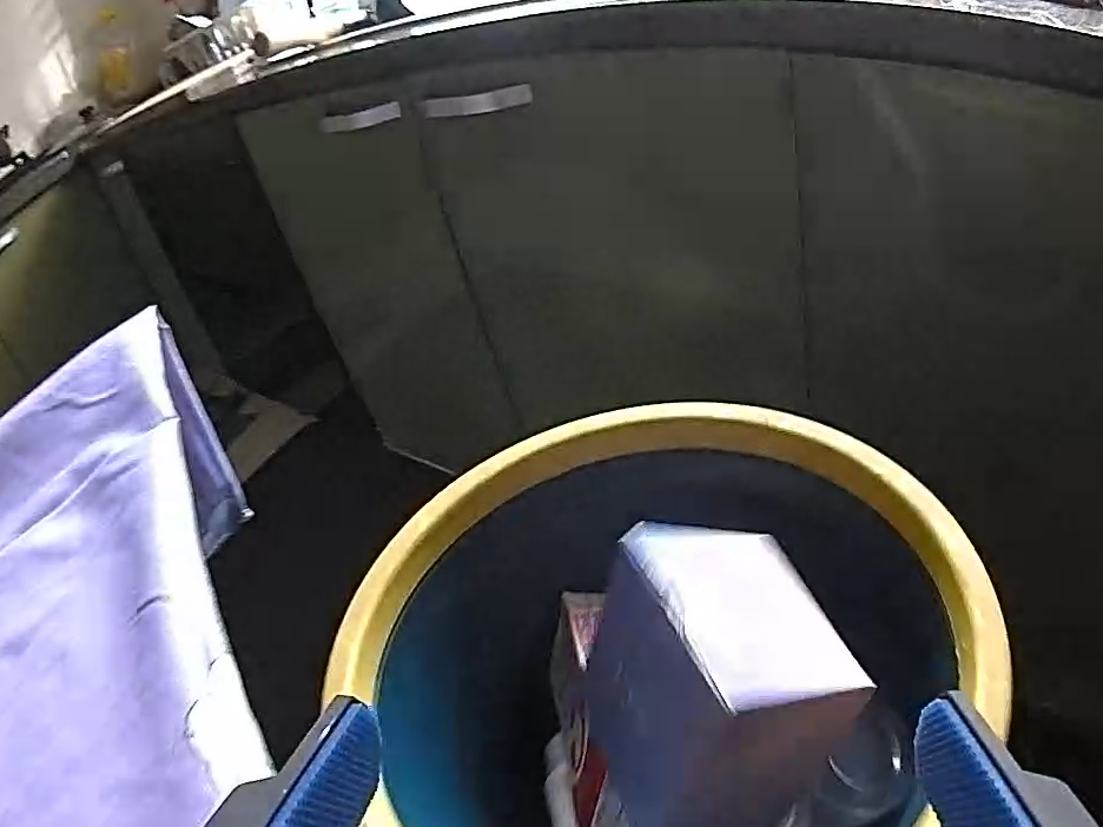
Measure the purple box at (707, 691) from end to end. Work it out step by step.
True size: about 11.2 cm
Edges: (615, 556), (787, 808)
Size in the image = sqrt((787 - 615)^2 + (808 - 556)^2) = 305 px
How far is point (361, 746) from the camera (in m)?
0.10
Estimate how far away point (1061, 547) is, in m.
0.59
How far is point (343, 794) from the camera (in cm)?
9.6
